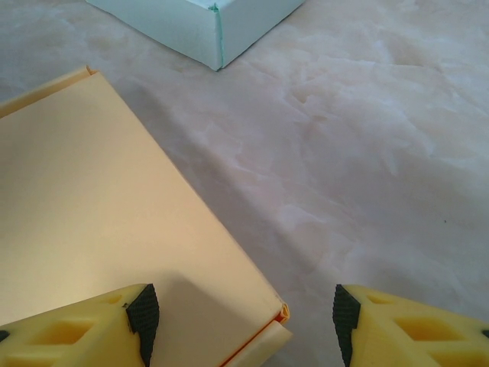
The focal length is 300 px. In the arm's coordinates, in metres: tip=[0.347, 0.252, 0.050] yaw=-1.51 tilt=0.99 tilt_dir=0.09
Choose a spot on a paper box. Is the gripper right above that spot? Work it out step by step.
Paper box: at (211, 30)
Where the gripper would land: (246, 300)
Gap right in the picture ~ -0.021 m
Gap up in the picture ~ 0.156 m
Picture right, in the arm's axes = (cos(yaw), sin(yaw)) = (cos(-1.51), sin(-1.51)) = (0.061, -0.998)
Picture up, in the arm's axes = (-sin(yaw), cos(yaw)) = (0.998, 0.061)
Move = gap right * picture right + gap up * picture up = -0.021 * (0.061, -0.998) + 0.156 * (0.998, 0.061) = (0.154, 0.030) m
Target = tip + move = (0.347, 0.252) + (0.154, 0.030) = (0.501, 0.282) m
Distance to move = sqrt(0.154**2 + 0.030**2) = 0.157 m
Lined up (within 0.02 m)? 0.157 >= 0.02, so no
